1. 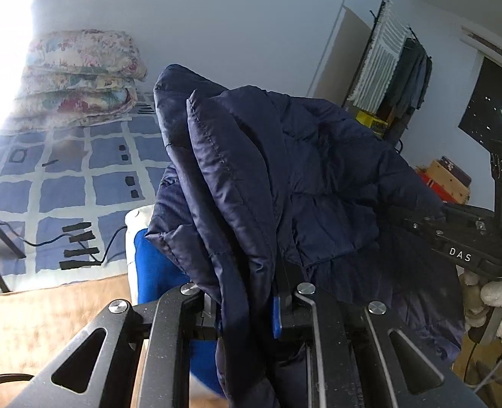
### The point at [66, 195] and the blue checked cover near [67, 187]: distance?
About 29 millimeters

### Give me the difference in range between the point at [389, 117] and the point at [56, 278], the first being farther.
About 1603 millimeters

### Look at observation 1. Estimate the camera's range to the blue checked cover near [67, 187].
About 420 millimeters

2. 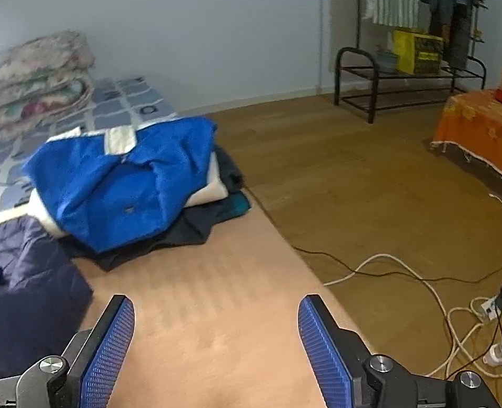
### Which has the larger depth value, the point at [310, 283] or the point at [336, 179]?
The point at [336, 179]

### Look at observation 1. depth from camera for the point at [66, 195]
About 403 millimeters

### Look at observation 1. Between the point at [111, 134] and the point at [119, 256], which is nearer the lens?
The point at [119, 256]

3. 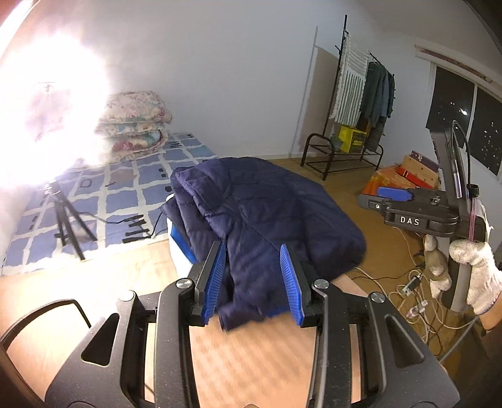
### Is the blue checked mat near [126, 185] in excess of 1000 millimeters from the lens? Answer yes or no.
No

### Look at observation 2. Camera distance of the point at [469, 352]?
About 581 millimeters

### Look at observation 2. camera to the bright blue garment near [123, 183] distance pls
About 437 millimeters

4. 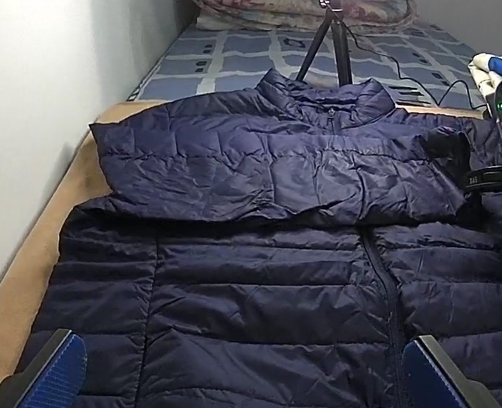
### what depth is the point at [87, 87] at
About 593 millimeters

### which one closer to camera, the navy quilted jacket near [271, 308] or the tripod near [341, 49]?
The navy quilted jacket

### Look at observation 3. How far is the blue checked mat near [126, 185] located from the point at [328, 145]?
About 1817 millimeters

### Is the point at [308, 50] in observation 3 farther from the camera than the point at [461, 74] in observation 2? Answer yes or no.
No

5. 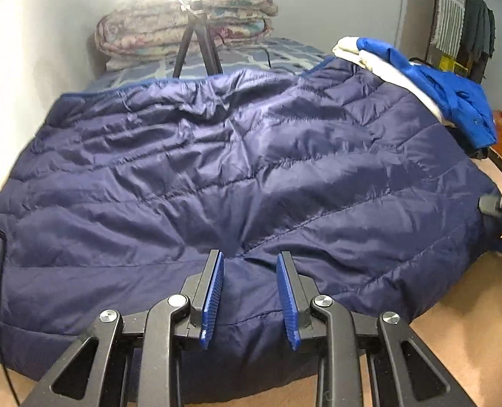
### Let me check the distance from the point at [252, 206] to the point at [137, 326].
About 106 millimeters

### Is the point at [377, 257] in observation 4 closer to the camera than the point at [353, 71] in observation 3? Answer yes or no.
Yes

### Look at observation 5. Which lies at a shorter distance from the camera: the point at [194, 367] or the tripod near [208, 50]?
The point at [194, 367]

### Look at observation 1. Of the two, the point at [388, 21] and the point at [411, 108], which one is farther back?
The point at [411, 108]

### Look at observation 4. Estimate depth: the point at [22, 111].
About 413 millimeters

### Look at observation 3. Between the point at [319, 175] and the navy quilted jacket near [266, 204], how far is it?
About 1575 millimeters

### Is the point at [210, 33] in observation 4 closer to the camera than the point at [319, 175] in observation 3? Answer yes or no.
Yes

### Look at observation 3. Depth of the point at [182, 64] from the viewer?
About 1049 millimeters

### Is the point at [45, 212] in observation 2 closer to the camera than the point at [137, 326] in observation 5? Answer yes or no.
No

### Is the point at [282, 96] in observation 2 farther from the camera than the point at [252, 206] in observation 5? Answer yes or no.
Yes

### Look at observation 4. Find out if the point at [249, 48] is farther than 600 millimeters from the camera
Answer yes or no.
Yes

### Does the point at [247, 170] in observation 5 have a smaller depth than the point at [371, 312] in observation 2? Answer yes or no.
Yes

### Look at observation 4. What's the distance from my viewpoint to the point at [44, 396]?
About 79 millimeters

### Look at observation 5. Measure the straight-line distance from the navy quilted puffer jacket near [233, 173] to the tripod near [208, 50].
About 280 millimeters

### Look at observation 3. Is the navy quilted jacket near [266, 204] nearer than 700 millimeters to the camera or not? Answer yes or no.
Yes

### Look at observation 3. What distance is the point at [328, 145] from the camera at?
About 1824 millimeters

